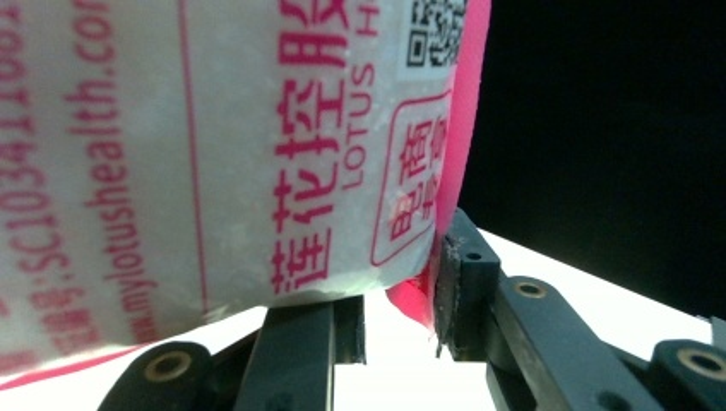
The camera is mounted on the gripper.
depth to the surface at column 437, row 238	8.3 cm.
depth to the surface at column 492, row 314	7.5 cm.
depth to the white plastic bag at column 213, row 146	4.7 cm.
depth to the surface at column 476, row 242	8.1 cm.
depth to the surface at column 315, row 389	5.1 cm.
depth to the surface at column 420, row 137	6.2 cm.
